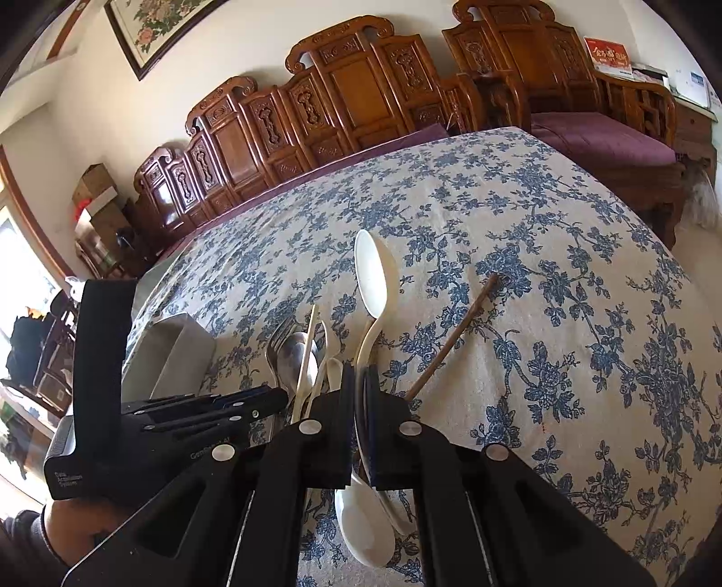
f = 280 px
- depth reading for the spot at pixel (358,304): 262 mm
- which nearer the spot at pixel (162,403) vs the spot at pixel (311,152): The spot at pixel (162,403)
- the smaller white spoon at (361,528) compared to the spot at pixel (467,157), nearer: The smaller white spoon at (361,528)
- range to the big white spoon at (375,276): 160 mm
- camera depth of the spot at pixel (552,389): 139 mm
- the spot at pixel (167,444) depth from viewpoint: 89 mm
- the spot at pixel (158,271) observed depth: 779 mm
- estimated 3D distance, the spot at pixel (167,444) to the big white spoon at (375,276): 141 mm
